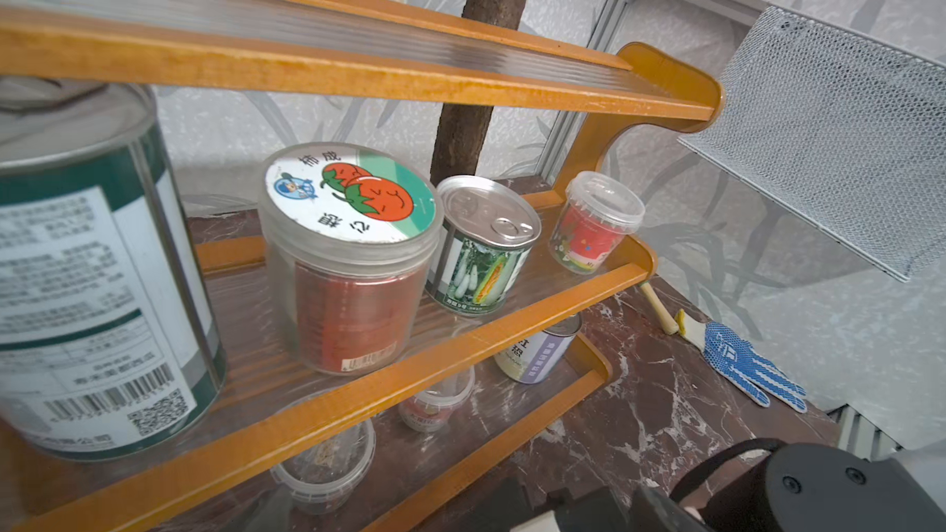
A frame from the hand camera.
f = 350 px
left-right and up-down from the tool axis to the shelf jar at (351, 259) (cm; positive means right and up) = -4.2, 4.2
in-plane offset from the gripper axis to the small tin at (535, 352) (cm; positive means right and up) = 8.4, -11.8
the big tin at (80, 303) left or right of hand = left
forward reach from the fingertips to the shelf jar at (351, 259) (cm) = 7.1
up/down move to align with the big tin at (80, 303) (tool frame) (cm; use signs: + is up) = 4.6
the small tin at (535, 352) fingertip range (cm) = 28.8
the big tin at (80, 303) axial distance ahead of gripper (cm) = 2.4
